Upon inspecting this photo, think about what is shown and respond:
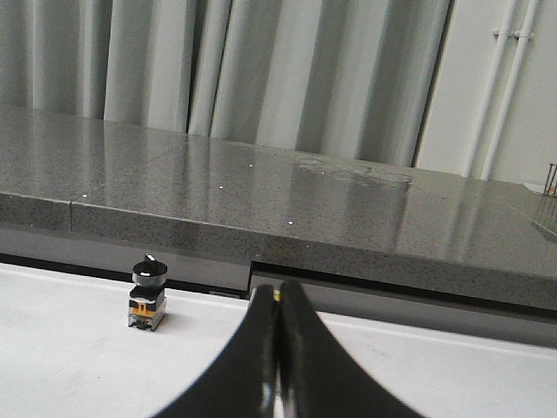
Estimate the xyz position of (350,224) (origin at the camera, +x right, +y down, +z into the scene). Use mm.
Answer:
(102, 35, 586)

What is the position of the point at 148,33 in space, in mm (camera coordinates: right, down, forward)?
(-324, -420, 1098)

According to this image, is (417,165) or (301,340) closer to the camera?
(301,340)

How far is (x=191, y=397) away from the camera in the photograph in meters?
0.07

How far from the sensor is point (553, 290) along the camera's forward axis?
1.652 feet

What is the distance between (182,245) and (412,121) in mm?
781

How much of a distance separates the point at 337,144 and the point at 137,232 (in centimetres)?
74.9

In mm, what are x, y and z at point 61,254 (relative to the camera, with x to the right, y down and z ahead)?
(-271, 71, 546)

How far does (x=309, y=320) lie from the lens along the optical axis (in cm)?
9.1

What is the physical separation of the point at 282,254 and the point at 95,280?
236 mm

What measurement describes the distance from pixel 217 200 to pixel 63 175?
0.741 feet

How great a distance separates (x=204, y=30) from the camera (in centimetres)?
107.2

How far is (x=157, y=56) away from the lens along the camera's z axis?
1.09 metres

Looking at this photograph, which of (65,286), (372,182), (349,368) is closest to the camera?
(349,368)

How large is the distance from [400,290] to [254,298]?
0.47 meters

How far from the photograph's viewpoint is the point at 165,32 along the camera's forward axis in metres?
1.07

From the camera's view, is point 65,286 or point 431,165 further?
point 431,165

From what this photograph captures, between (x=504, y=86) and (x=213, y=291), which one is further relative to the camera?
(x=504, y=86)

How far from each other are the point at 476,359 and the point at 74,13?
1.15 m

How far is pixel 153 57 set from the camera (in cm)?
110.3

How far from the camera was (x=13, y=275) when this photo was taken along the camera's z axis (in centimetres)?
52.1

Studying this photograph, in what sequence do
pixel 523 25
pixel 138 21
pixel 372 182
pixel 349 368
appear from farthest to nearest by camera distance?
pixel 138 21 > pixel 523 25 > pixel 372 182 > pixel 349 368

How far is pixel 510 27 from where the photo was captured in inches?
39.50
